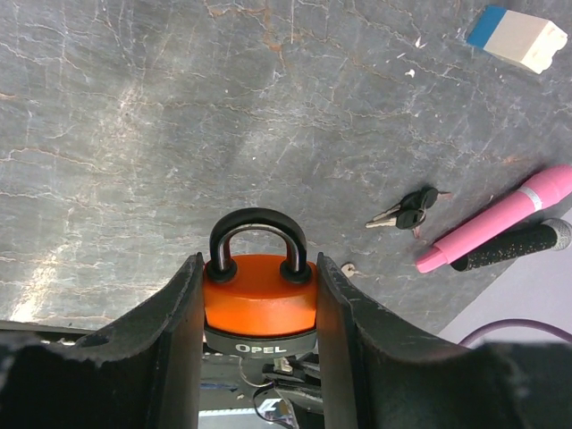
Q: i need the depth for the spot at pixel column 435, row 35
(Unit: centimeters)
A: 32.5cm.
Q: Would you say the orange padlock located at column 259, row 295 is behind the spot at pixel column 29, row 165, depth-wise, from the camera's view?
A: no
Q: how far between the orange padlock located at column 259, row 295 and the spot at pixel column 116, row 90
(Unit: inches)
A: 6.9in
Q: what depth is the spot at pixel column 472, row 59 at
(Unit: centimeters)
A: The depth is 35.9cm.
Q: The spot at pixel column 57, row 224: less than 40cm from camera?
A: yes
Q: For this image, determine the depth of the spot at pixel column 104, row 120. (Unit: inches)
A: Around 9.7in.
